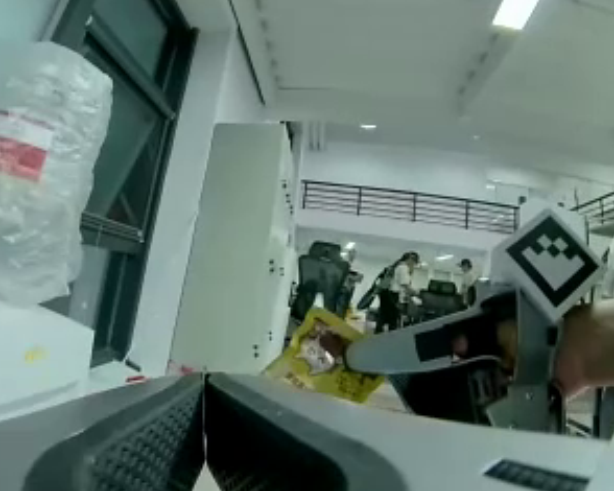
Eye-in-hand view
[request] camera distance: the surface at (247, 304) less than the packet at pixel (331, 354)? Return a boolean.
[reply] False
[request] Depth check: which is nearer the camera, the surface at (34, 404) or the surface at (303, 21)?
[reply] The surface at (34, 404)
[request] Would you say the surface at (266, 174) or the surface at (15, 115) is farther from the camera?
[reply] The surface at (266, 174)
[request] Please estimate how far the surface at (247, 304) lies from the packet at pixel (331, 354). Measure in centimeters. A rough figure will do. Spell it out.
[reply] One hundred forty-five centimetres
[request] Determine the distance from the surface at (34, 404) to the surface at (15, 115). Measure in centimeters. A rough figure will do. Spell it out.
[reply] Fifty-one centimetres
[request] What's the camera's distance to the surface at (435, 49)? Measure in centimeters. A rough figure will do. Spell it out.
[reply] Two hundred forty-seven centimetres
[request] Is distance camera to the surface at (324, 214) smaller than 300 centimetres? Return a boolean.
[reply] False
